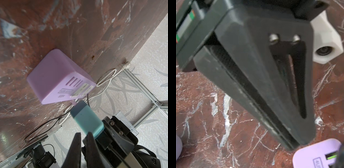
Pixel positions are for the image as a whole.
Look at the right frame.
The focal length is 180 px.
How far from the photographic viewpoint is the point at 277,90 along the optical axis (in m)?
0.105

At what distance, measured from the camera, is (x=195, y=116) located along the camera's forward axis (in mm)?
272

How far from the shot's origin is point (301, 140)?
0.364 feet

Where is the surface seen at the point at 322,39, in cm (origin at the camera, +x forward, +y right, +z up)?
(17.4, 6.1, 4.1)

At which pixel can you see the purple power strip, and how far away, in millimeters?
[314, 153], 161 millimeters

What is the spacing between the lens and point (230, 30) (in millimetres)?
99

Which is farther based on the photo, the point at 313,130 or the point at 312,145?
the point at 312,145

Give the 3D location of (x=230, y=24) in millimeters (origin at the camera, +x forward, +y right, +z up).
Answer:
(98, -12, 26)

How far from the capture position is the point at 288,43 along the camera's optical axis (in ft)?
0.390

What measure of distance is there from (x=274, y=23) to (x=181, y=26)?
0.057m

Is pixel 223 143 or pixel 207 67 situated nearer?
pixel 207 67

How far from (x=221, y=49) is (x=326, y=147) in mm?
117

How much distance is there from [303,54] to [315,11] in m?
0.030

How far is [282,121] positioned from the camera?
111mm

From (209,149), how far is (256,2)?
0.180m

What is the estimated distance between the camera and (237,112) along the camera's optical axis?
0.256 metres

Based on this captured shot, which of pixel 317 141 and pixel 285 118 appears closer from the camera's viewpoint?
pixel 285 118

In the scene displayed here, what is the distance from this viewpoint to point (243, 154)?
21.8 centimetres
